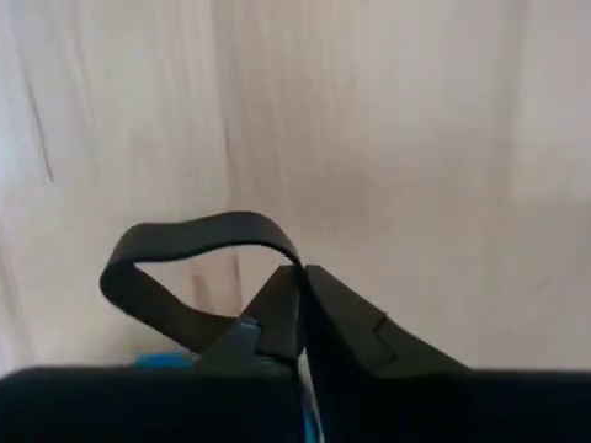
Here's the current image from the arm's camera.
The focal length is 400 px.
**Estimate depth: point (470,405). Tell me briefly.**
The depth is 0.04 m.

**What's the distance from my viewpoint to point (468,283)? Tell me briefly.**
It's 0.15 m away.

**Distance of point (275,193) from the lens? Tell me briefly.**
0.14 m or so.

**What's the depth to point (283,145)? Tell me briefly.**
About 0.14 m from the camera.

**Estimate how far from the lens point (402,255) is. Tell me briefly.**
Approximately 0.15 m.

